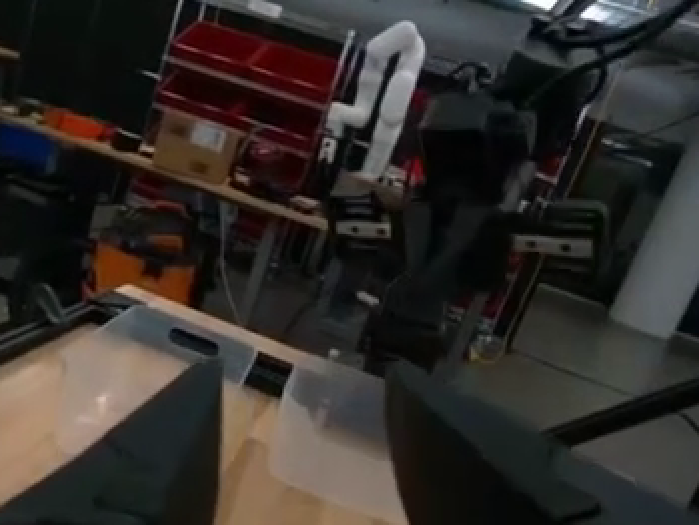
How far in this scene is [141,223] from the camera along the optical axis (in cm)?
280.9

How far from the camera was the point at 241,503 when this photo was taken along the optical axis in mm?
529

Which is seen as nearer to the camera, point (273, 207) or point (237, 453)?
point (237, 453)

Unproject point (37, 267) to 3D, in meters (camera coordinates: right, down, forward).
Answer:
(-1.391, 0.020, 2.719)

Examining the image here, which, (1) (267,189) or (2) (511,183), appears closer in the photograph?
(2) (511,183)

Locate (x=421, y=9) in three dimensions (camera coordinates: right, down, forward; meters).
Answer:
(0.478, -1.759, 4.668)

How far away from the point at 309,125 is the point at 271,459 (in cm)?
329.6

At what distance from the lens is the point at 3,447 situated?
1.566ft

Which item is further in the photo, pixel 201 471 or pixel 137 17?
pixel 137 17

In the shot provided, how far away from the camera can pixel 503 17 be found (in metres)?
4.63

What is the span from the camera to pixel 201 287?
299.7 cm

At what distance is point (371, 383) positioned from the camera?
2.296 ft

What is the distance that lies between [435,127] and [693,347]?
5.46 m

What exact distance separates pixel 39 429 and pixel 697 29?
4674mm

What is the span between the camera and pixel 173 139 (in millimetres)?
2765

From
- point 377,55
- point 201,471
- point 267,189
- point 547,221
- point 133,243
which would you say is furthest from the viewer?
point 267,189

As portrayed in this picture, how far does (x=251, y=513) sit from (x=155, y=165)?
2.47 meters

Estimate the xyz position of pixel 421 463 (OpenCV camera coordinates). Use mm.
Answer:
(9, 27, 89)

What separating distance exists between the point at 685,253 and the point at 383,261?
16.939 ft

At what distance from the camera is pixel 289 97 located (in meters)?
3.68

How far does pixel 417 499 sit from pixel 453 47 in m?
4.89

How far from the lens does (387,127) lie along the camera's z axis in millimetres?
2533

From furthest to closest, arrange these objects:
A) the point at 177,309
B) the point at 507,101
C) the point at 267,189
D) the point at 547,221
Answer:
the point at 267,189
the point at 177,309
the point at 507,101
the point at 547,221
